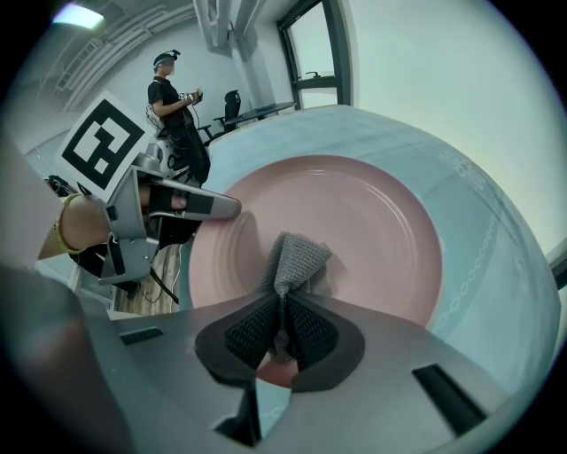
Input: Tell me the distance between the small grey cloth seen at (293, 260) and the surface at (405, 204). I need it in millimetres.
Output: 145 millimeters.
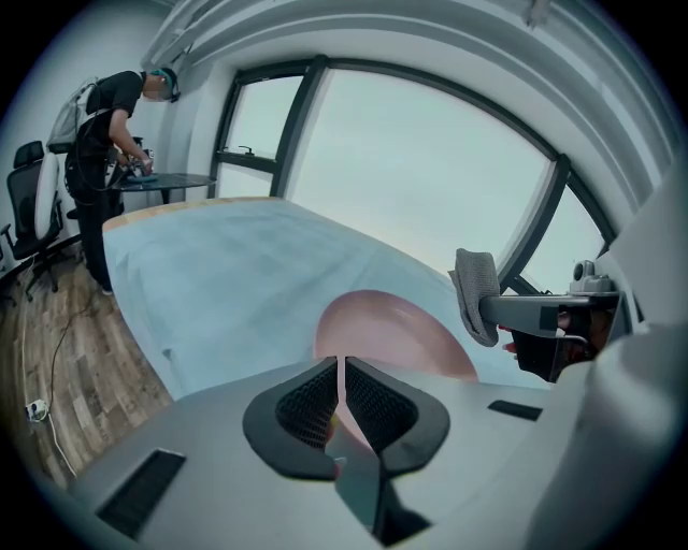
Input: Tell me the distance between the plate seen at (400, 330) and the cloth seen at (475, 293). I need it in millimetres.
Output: 150 millimeters.
